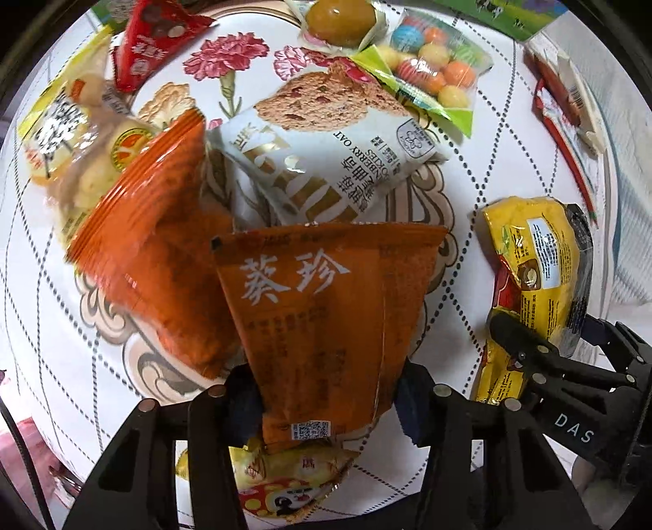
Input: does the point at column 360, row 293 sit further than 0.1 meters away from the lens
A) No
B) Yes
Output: A)
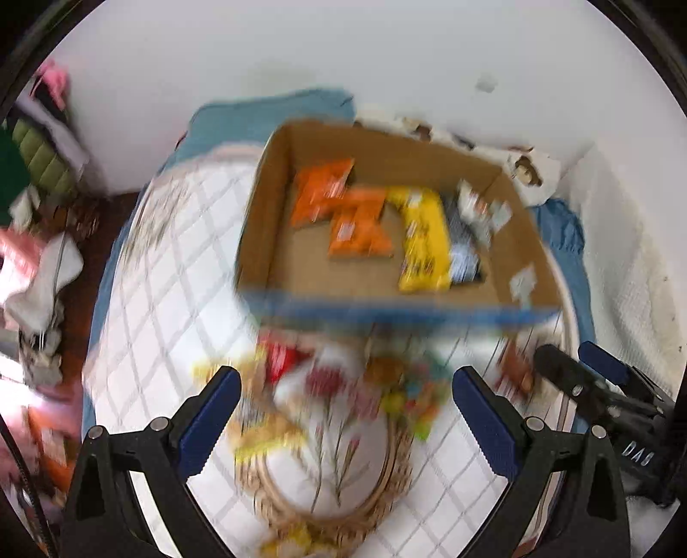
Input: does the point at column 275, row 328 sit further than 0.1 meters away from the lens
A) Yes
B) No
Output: A)
